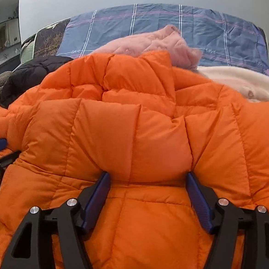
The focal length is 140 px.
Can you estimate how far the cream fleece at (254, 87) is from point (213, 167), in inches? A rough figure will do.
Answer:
19 in
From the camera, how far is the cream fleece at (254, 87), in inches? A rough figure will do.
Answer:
14 in
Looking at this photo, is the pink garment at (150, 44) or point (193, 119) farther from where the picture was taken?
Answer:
the pink garment at (150, 44)
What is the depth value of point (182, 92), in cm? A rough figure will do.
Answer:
15 cm
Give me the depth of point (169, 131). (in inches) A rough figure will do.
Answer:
4 in
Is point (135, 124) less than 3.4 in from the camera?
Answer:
no
